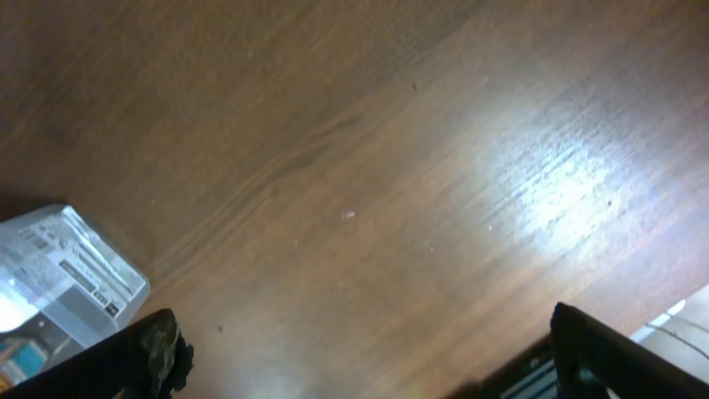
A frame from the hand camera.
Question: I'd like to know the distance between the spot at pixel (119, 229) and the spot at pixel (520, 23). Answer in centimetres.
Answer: 38.5cm

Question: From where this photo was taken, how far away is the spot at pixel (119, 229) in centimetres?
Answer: 32.0cm

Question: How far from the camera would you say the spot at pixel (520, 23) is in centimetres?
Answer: 28.7cm

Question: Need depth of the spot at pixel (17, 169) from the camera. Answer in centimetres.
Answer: 29.9cm

